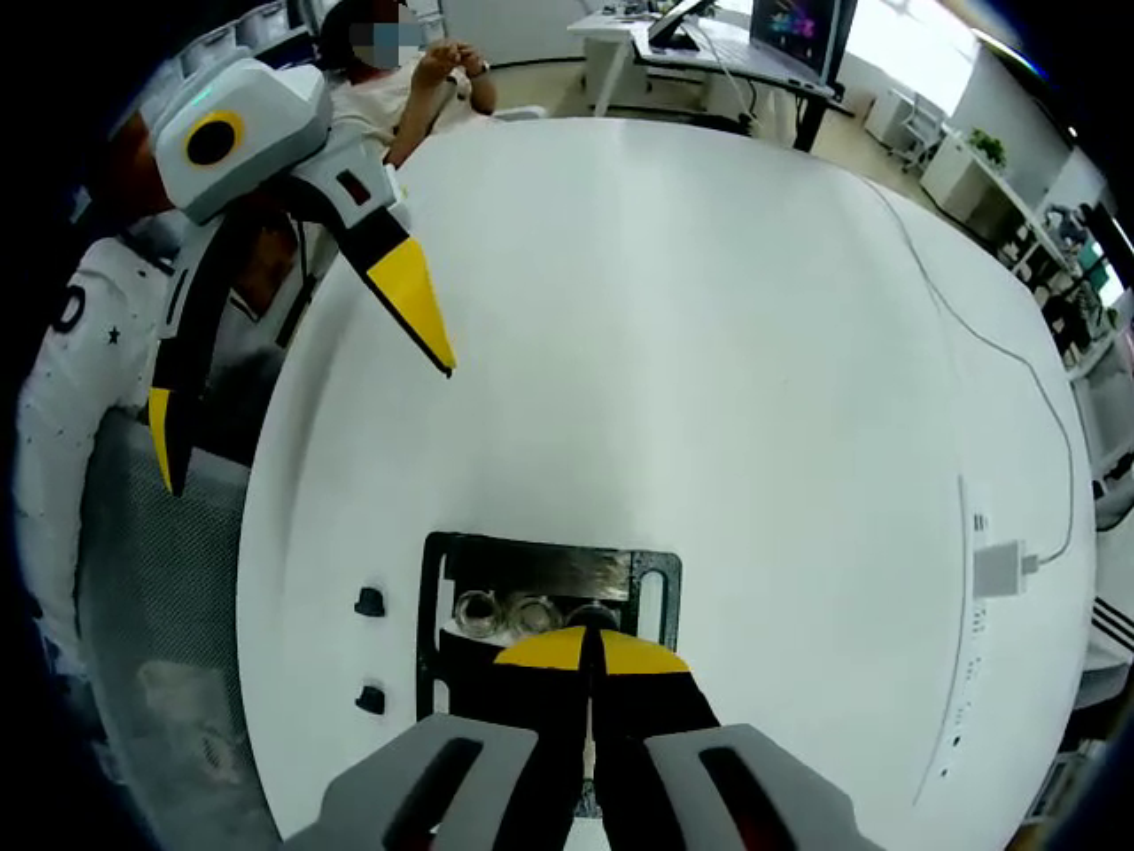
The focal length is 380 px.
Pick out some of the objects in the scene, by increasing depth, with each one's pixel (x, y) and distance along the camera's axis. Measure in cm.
metal ring: [527, 614]; 13.7 cm
metal ring: [477, 614]; 13.9 cm
small black plastic part: [371, 699]; 15.7 cm
small black plastic part: [369, 603]; 17.3 cm
white desk: [723, 353]; 22.4 cm

